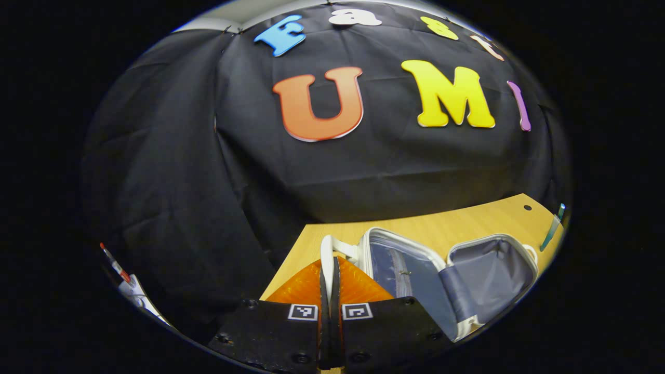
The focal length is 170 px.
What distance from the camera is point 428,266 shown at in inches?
8.50

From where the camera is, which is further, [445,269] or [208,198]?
[208,198]

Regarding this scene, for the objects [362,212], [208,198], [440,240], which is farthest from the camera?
[362,212]

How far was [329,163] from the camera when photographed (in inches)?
21.60

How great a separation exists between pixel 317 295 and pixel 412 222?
0.451 meters

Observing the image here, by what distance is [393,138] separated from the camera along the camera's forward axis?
0.492 meters

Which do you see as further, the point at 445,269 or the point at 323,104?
the point at 323,104

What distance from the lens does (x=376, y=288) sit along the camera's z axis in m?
0.091

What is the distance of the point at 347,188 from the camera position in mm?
569

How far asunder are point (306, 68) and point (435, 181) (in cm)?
64.9

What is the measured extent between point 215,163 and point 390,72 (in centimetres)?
71.0

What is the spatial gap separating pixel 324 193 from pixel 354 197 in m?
0.108

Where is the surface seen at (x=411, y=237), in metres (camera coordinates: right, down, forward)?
(0.211, 0.145, 0.385)

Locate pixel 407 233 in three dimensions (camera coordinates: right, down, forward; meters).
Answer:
(0.207, 0.139, 0.405)

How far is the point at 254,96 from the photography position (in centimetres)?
47.4

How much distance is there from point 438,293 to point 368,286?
174 mm

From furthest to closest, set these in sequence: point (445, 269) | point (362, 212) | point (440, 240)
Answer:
point (362, 212) > point (440, 240) > point (445, 269)

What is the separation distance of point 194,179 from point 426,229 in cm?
73.3

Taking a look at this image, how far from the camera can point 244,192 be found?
0.559 meters

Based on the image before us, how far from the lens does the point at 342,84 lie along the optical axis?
44.3cm

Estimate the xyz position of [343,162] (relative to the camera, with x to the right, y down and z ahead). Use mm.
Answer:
(40, -100, 541)

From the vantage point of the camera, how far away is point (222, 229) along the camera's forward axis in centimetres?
45.4
